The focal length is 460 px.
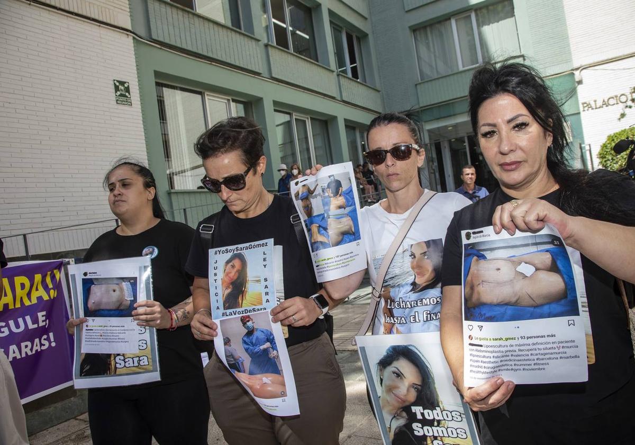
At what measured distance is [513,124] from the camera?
1.62 meters

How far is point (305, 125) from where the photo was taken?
1492 cm

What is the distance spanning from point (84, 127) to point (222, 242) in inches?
286

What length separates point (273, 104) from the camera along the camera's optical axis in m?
13.2

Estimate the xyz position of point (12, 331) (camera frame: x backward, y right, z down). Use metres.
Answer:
(-4.43, -2.93, 1.05)

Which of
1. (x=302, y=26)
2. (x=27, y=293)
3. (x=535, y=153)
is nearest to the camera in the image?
(x=535, y=153)

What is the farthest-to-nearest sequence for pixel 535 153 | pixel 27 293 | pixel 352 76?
pixel 352 76, pixel 27 293, pixel 535 153

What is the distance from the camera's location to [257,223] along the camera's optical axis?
223cm

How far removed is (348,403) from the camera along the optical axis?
171 inches

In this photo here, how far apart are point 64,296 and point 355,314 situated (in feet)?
14.9

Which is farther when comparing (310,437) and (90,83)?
(90,83)

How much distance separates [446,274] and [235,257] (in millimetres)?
948

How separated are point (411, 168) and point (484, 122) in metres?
0.69

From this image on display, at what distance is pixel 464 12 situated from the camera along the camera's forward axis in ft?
57.8

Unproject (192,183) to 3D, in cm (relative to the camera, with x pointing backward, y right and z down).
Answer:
(-1056, -286, -90)

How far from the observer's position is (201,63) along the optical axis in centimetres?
1075

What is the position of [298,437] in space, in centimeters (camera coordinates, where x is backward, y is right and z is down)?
(-201, -8, 94)

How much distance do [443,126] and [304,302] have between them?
58.7ft

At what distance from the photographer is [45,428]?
5.04 m

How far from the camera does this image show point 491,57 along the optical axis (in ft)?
6.68

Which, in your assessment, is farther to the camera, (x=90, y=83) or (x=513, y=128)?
(x=90, y=83)

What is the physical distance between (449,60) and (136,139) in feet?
44.2

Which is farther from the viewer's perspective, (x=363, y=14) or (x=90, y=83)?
(x=363, y=14)
